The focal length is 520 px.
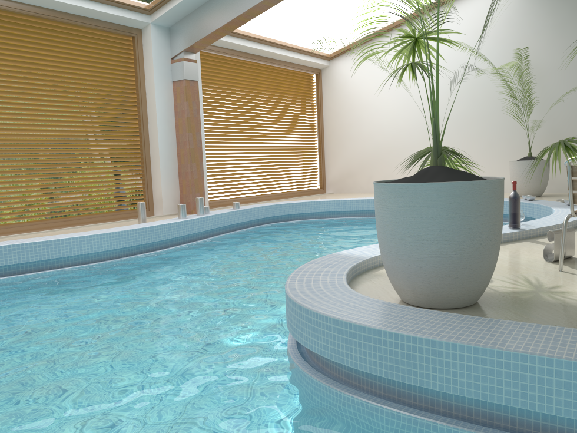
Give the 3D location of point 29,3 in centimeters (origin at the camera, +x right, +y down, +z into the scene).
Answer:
(-340, -280, 686)

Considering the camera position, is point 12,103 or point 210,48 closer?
point 12,103

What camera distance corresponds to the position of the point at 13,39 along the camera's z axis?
274 inches

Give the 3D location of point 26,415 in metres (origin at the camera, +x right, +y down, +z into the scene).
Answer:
(-1.12, 0.85, 2.23)

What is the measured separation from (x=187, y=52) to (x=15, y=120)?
9.35 ft

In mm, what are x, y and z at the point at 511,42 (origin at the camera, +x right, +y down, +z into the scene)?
(4311, -3362, 10073)

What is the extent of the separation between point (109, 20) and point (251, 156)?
13.3 feet

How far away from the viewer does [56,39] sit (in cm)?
750

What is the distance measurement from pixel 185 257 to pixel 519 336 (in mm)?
4535

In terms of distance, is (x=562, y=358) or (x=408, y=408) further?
(x=408, y=408)

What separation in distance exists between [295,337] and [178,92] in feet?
22.1

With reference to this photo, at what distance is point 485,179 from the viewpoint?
8.60 ft

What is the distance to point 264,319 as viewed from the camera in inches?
136

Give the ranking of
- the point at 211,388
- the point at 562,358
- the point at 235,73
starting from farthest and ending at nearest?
the point at 235,73
the point at 211,388
the point at 562,358

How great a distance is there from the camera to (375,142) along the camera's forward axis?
39.4 ft

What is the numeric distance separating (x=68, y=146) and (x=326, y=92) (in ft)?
22.2

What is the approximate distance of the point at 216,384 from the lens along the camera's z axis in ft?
8.06

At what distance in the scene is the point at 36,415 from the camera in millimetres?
2227

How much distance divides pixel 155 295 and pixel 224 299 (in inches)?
24.9

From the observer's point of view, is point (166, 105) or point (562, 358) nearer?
point (562, 358)

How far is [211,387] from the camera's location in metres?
2.43

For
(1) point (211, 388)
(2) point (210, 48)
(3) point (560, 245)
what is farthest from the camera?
(2) point (210, 48)

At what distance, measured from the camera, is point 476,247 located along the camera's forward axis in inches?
97.8
